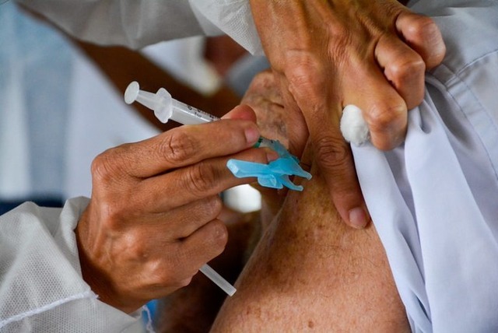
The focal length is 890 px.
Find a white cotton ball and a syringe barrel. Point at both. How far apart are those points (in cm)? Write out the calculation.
White cotton ball: at (354, 125), depth: about 53.6 cm
Syringe barrel: at (190, 114), depth: about 55.0 cm
Offset in the image plane: about 10.0 cm
Depth offset = 55.0 - 53.6 = 1.4 cm
Straight-line distance = sqrt(offset in the image plane^2 + depth offset^2) = sqrt(10.0^2 + 1.4^2) = 10.1 cm
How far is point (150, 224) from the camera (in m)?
0.548
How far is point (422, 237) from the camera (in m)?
0.523
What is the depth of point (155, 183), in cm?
53.1
